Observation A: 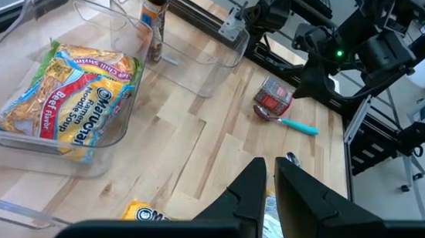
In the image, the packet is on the left.
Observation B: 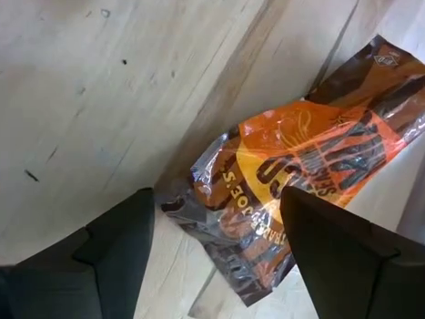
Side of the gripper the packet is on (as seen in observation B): right
